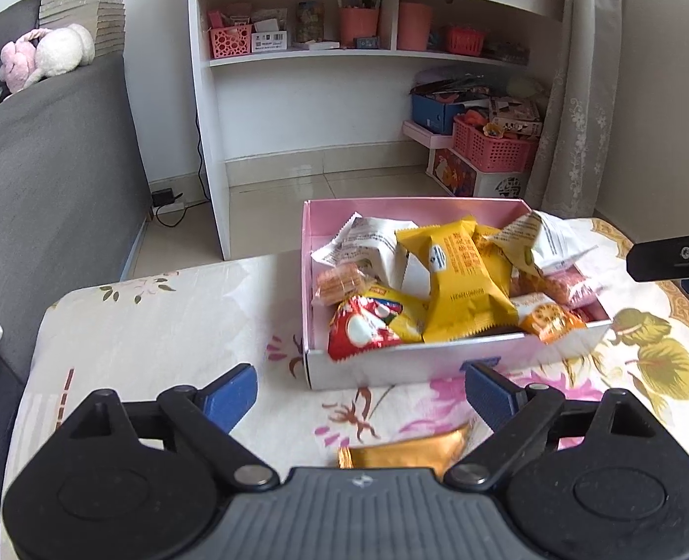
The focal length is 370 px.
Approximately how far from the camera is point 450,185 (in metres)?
1.14

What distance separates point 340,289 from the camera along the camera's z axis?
284mm

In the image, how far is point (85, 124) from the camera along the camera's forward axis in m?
0.55

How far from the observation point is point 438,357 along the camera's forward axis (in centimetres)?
24.3

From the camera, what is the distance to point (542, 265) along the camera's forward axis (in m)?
0.26

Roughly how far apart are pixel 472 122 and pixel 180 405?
1031mm

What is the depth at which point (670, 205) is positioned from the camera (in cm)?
65.6

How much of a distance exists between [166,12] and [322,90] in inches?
21.99

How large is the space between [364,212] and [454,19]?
3.296 feet

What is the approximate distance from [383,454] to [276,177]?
1.12 meters

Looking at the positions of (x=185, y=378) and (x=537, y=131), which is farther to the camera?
(x=537, y=131)

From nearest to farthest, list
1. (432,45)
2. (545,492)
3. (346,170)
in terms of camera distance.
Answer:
1. (545,492)
2. (432,45)
3. (346,170)

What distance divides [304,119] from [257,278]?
91.7 cm

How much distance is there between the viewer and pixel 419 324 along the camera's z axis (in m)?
0.27

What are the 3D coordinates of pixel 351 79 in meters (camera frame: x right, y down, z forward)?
(0.017, -0.639, 1.048)

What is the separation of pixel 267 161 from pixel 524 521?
123.1 centimetres

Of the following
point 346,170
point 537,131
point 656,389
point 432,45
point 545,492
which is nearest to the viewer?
point 545,492

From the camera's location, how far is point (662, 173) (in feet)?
2.14

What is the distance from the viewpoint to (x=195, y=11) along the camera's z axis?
0.49 metres

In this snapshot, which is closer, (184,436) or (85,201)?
(184,436)

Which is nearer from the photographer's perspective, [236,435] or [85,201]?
[236,435]

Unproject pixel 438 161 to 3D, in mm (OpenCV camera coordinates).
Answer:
(315, -402, 1169)

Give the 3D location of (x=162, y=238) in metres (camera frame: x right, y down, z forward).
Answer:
(-0.512, -0.117, 0.936)
